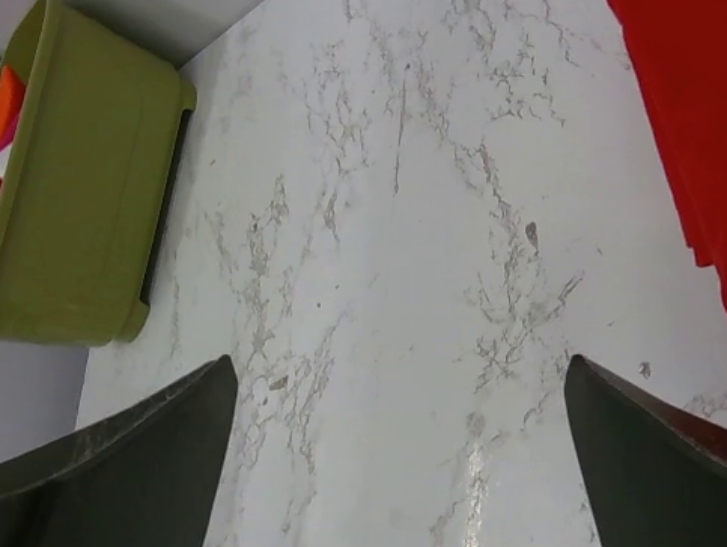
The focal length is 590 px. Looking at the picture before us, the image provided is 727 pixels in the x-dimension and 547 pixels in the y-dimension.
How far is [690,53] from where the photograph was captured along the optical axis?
195 millimetres

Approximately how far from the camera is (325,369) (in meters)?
0.42

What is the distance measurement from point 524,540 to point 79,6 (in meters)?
0.73

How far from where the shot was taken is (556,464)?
0.27m

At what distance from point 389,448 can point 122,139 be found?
47.7 cm

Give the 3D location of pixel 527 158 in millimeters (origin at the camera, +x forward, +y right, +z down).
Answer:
(323, 91, -64)

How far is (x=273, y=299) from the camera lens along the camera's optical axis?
0.49m

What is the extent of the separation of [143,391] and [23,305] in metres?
0.15

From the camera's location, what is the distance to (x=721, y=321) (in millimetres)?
228

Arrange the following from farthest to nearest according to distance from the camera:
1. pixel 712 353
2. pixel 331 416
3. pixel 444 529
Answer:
pixel 331 416, pixel 444 529, pixel 712 353

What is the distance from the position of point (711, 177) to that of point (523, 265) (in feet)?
0.45

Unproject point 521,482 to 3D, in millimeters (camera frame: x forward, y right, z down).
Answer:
(280, 78, 103)

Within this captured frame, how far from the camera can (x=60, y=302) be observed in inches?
24.35

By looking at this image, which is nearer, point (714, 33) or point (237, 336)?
point (714, 33)

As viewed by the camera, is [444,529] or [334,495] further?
[334,495]

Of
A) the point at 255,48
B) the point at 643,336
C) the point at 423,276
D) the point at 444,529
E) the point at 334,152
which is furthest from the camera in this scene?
the point at 255,48

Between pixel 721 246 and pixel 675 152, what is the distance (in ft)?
0.14

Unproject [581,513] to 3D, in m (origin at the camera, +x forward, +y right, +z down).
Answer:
(0.254, 0.098, 0.108)

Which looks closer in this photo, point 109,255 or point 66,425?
point 109,255

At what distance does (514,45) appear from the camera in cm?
35.1

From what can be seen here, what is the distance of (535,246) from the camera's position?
0.31 metres

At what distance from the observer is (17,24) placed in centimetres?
75.8

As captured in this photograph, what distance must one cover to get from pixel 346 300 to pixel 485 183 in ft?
0.43
